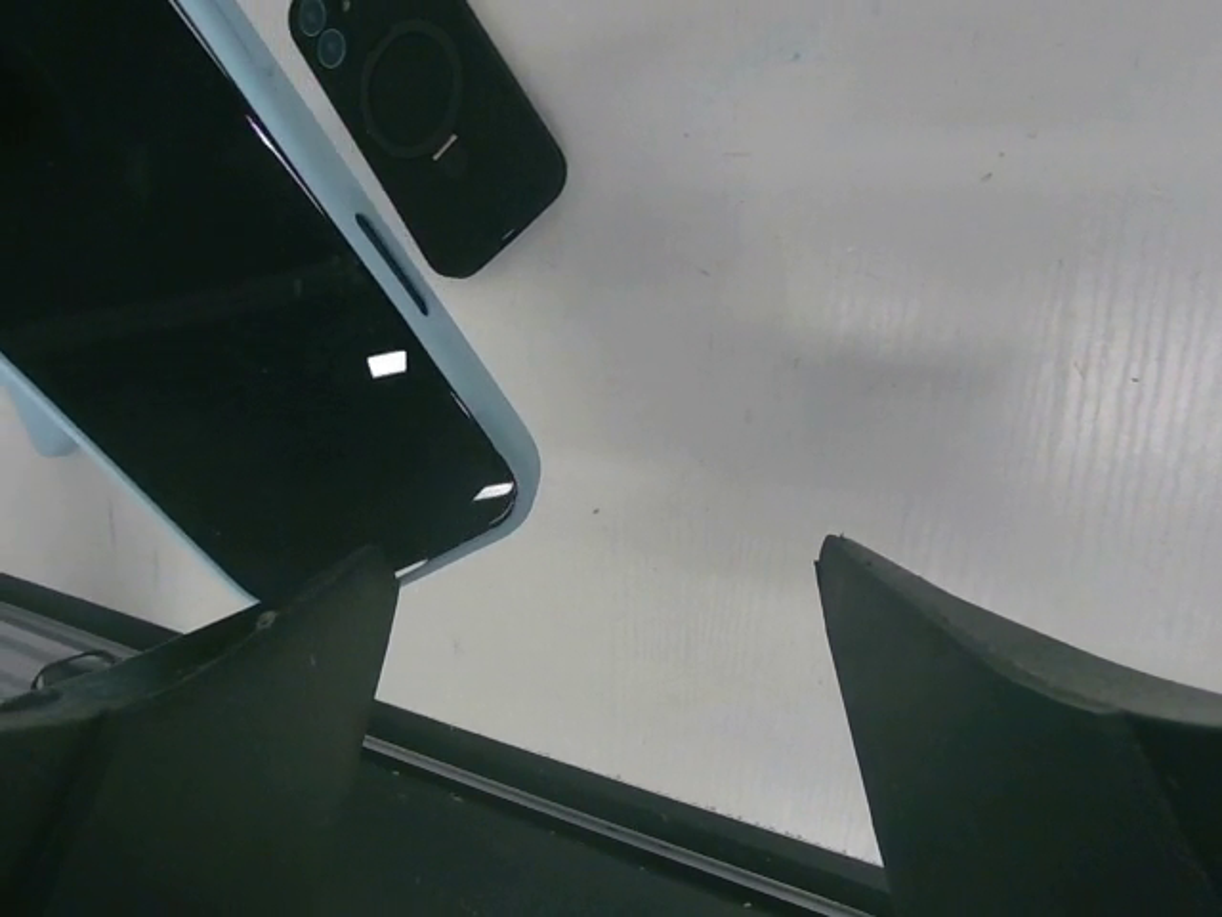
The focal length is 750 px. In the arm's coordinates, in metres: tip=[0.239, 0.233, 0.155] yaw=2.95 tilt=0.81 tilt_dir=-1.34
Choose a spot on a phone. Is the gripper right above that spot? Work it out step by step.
Phone: at (464, 157)
Where the gripper would land: (767, 458)
Error right in the image ≈ -0.125 m
Error up in the image ≈ 0.119 m
Image right, in the arm's axes = (cos(yaw), sin(yaw)) = (cos(2.95), sin(2.95)) = (-0.982, 0.190)
Image up, in the arm's axes = (-sin(yaw), cos(yaw)) = (-0.190, -0.982)
Move = error right * image right + error up * image up = -0.125 * (-0.982, 0.190) + 0.119 * (-0.190, -0.982) = (0.100, -0.141) m
Target = tip + move = (0.239, 0.233) + (0.100, -0.141) = (0.339, 0.092) m
Distance to move = sqrt(0.100^2 + (-0.141)^2) = 0.173 m
Lined up (within 0.02 m)? 0.173 >= 0.02, so no
